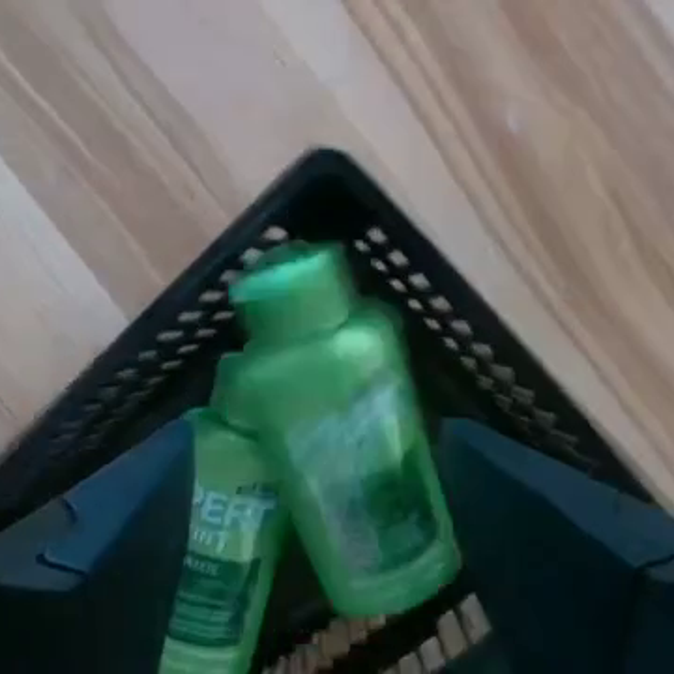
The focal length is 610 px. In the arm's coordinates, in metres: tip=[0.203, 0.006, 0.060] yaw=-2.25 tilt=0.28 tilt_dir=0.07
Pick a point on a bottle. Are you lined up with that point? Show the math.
Bottle: at (322, 366)
Going straight down, the gripper lands at: (339, 403)
Gap right in the picture ≈ -0.003 m
Gap up in the picture ≈ 0.007 m
Picture right, in the arm's axes = (cos(yaw), sin(yaw)) = (cos(-2.25), sin(-2.25)) = (-0.628, -0.778)
Picture up, in the arm's axes = (-sin(yaw), cos(yaw)) = (0.778, -0.628)
Move = gap right × picture right + gap up × picture up = -0.003 × (-0.628, -0.778) + 0.007 × (0.778, -0.628) = (0.007, -0.002) m
Target = tip + move = (0.203, 0.006) + (0.007, -0.002) = (0.210, 0.004) m
Distance to move = √(0.007² + (-0.002)²) = 0.007 m
Lined up (within 0.02 m)? 0.007 < 0.02, so yes
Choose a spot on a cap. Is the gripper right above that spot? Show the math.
Cap: at (293, 296)
Going straight down, the gripper lands at: (339, 403)
Gap right in the picture ≈ -0.010 m
Gap up in the picture ≈ 0.023 m
Picture right, in the arm's axes = (cos(yaw), sin(yaw)) = (cos(-2.25), sin(-2.25)) = (-0.628, -0.778)
Picture up, in the arm's axes = (-sin(yaw), cos(yaw)) = (0.778, -0.628)
Move = gap right × picture right + gap up × picture up = -0.010 × (-0.628, -0.778) + 0.023 × (0.778, -0.628) = (0.024, -0.007) m
Target = tip + move = (0.203, 0.006) + (0.024, -0.007) = (0.227, -0.001) m
Distance to move = √(0.024² + (-0.007)²) = 0.025 m
Lined up (within 0.02 m)? 0.025 ≥ 0.02, so no
